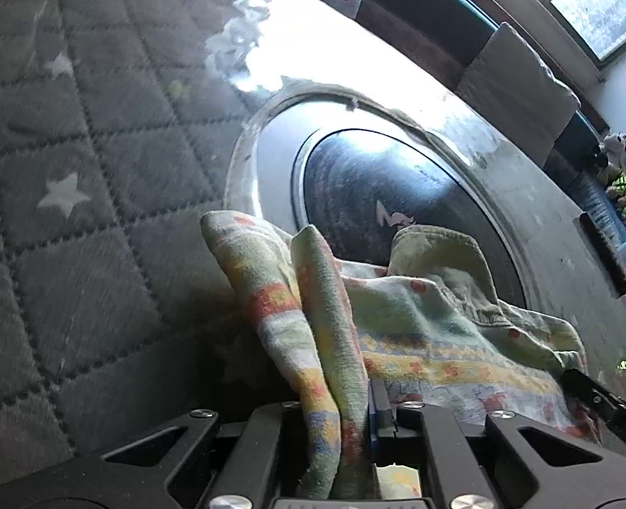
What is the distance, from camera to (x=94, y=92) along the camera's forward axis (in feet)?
0.65

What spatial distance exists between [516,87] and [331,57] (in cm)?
160.1

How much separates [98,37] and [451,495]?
0.30 m

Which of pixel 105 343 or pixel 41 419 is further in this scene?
pixel 105 343

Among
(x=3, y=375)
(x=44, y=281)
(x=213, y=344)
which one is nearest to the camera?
(x=3, y=375)

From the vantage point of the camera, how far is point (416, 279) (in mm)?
206

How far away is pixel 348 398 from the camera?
0.382ft

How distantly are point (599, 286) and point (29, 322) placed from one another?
64.0cm

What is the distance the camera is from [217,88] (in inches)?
10.02

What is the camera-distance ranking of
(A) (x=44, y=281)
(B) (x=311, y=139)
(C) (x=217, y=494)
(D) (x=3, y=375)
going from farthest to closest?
(B) (x=311, y=139) > (A) (x=44, y=281) > (D) (x=3, y=375) > (C) (x=217, y=494)

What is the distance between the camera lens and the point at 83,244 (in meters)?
0.15

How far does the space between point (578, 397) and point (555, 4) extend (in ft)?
9.18

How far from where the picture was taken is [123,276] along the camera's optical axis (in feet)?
0.51

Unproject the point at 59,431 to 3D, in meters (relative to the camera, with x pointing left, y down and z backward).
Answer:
(0.087, 0.057, -0.112)

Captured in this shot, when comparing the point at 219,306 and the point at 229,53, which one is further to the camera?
the point at 229,53

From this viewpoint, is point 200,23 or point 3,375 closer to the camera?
point 3,375

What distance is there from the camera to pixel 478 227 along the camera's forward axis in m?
0.36

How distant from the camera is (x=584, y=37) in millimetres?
2087

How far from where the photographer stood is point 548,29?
6.649ft

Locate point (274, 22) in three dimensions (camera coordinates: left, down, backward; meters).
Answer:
(0.042, -0.227, -0.360)

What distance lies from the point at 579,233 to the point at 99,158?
2.163 feet

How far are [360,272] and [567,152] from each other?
2.13m

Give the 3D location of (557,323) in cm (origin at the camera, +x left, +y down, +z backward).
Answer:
(-20.7, 5.6, -30.5)
